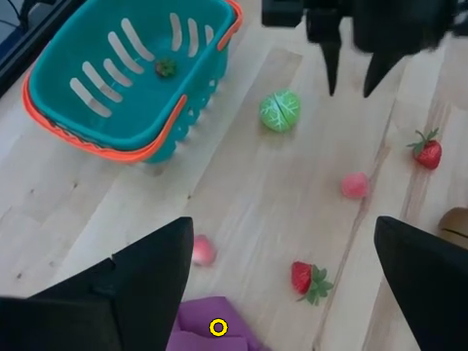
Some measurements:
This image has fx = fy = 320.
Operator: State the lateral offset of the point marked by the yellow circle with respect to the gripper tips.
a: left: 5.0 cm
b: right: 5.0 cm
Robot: a
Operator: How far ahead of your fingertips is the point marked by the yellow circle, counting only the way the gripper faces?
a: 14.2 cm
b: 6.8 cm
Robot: a
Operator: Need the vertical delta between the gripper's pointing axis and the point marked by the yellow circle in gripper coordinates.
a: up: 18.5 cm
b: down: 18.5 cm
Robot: b
